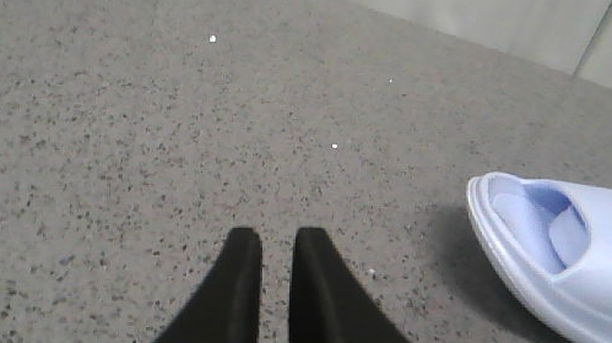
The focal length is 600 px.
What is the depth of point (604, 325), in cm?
25.8
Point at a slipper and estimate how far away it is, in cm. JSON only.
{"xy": [580, 251], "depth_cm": 27.0}
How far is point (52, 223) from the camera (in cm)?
24.7
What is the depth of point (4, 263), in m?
0.224
